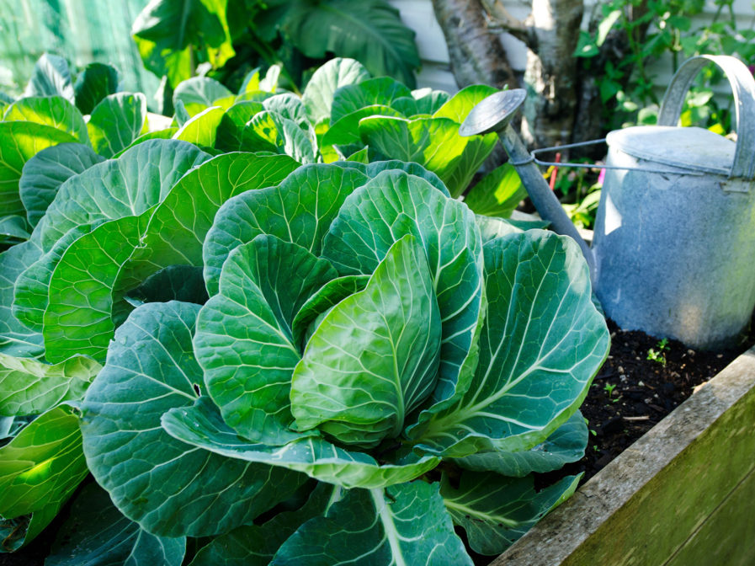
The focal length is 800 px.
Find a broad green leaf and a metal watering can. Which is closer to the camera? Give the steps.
Broad green leaf: at (291, 452), depth ~ 69.3 cm
Metal watering can: at (676, 210), depth ~ 115.4 cm
Comparison: 69.3 < 115.4
Closer: broad green leaf
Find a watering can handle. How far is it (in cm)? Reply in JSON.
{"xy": [740, 102], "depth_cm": 106.4}
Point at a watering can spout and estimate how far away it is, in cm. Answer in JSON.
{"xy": [524, 163], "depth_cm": 113.4}
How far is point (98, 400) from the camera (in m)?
0.721
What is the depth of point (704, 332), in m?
1.225
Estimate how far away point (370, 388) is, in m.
0.737
